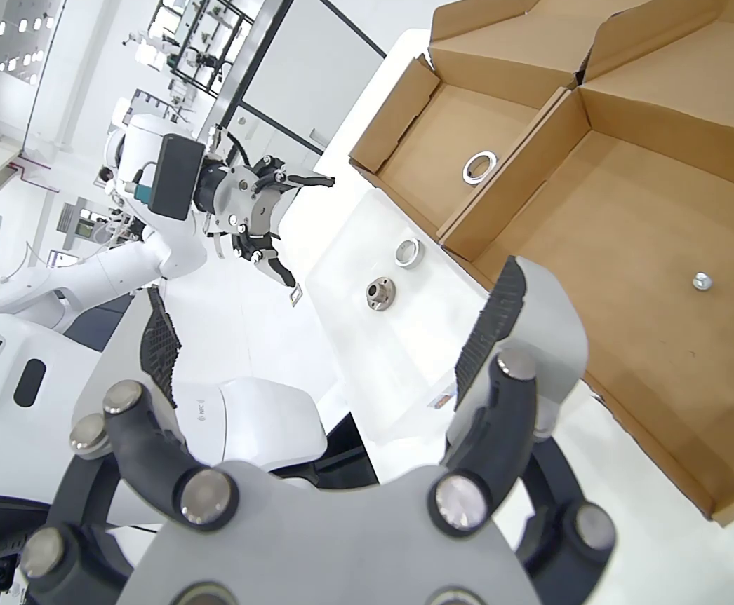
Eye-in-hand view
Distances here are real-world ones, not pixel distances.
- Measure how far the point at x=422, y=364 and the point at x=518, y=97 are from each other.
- 39.2cm.
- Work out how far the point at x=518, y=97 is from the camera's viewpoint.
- 44.7cm.
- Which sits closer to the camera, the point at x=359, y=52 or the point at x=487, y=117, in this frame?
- The point at x=487, y=117.
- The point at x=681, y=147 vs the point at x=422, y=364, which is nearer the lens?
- The point at x=681, y=147.
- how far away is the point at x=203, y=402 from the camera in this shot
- 53.1cm.
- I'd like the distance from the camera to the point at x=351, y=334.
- 59.2cm.
